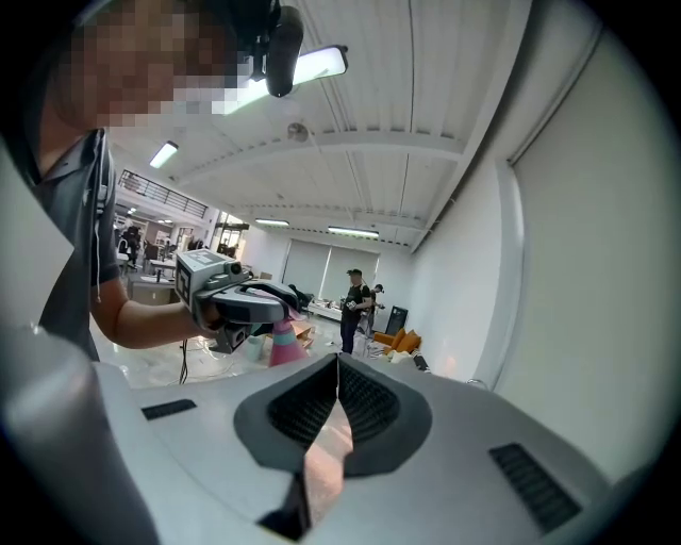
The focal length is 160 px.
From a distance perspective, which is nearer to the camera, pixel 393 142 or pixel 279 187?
pixel 393 142

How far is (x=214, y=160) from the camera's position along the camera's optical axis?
6.544 feet

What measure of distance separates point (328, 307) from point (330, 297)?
0.995 ft

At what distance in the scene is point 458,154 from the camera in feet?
3.46

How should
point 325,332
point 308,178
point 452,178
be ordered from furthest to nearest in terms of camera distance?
1. point 325,332
2. point 308,178
3. point 452,178

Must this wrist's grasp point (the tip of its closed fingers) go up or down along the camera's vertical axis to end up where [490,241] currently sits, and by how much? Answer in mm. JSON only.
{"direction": "up", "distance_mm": 279}

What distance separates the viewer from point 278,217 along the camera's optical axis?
13.820 feet

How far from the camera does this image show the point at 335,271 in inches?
194.97

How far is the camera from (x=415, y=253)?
4399 millimetres

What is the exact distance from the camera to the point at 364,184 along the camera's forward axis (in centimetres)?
228.3

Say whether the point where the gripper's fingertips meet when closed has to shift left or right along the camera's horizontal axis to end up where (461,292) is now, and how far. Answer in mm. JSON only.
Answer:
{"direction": "right", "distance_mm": 1107}

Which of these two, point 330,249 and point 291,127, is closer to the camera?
point 291,127

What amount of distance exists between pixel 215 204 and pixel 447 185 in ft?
17.94

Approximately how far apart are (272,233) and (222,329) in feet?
19.05

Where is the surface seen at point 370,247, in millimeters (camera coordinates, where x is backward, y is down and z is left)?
(-4792, -755, -902)

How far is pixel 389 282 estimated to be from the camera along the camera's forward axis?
4.55 meters

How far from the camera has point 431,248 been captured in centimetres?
275.4

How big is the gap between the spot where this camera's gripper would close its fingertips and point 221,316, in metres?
0.16

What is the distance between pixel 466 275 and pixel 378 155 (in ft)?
5.25

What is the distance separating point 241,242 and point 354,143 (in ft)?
17.57

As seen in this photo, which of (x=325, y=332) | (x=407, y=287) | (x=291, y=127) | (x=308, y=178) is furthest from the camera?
(x=407, y=287)

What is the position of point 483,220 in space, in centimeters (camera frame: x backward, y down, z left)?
(-102.3, -41.9, -115.7)

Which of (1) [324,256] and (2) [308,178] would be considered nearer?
(2) [308,178]

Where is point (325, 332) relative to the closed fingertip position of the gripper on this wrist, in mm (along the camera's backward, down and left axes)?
(-3650, 1409, 380)

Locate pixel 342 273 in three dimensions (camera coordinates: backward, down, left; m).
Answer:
(-4.911, 0.020, -0.033)

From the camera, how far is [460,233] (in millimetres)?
1511

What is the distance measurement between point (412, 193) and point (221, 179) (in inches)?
147.03
